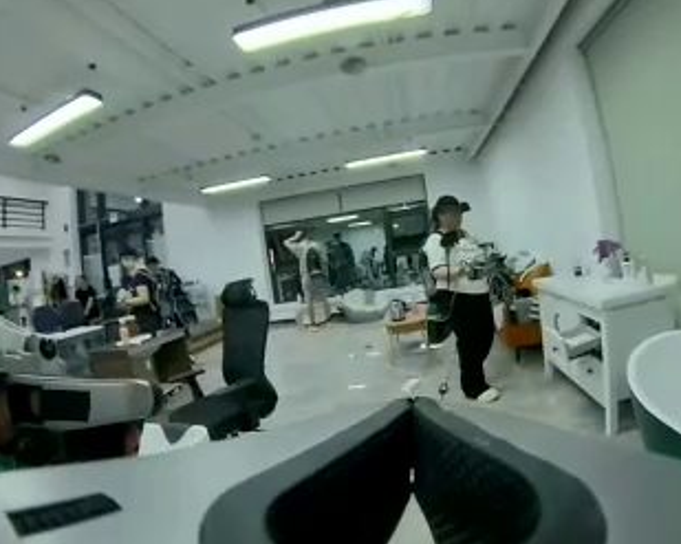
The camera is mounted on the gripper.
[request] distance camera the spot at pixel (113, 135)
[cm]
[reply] Around 309.9cm.
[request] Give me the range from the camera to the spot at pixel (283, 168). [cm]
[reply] Around 456.5cm.
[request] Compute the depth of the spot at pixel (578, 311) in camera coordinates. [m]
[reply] Around 1.593m.
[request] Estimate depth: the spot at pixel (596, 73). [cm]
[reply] Around 170.5cm.
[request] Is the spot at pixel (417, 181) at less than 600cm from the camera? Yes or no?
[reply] Yes.
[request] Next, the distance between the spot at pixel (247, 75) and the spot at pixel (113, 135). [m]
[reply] Around 1.645m.
